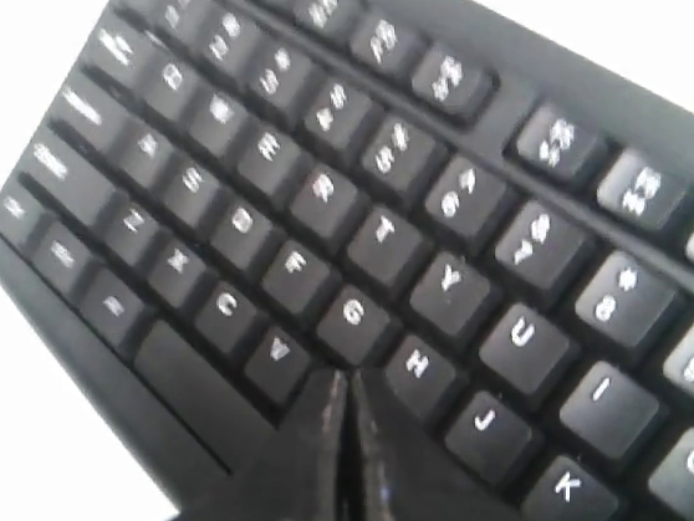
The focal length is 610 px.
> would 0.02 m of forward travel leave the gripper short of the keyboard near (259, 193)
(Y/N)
Y
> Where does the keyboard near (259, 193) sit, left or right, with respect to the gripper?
I'm going with left.
